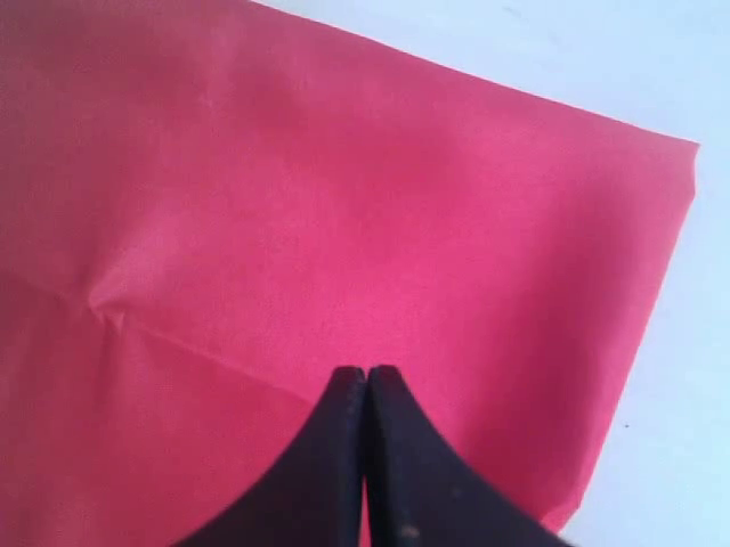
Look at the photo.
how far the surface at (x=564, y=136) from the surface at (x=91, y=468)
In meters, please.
0.24 metres
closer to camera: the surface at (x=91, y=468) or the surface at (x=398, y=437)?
The surface at (x=398, y=437)
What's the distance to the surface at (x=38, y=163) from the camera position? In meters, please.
0.25 metres
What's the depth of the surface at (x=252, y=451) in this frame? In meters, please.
0.23 metres
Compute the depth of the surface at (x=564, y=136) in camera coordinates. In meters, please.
0.23 metres
